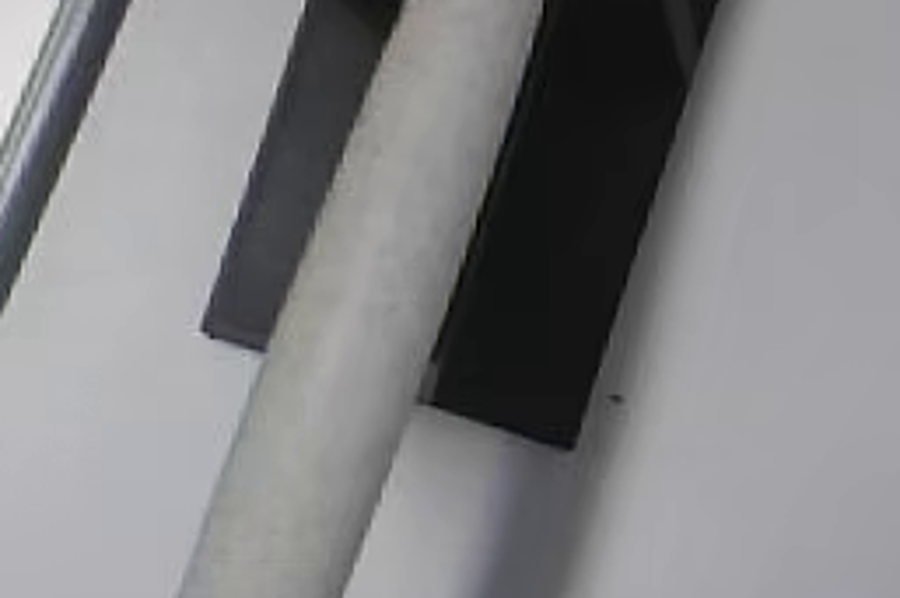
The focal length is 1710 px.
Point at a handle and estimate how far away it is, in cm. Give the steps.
Position in the image: (362, 323)
Edge pixels: (326, 201), (464, 253)
Size in the image = √((464 - 326)² + (253 - 201)²) = 147 px
Physical size ≈ 1.8 cm
Depth = focal length · physical size / size in the image = 1710 · 1.8 / 147 = 20.9 cm
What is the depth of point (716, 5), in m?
0.342
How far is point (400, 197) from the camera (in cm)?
20.1
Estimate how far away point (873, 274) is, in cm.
34.1
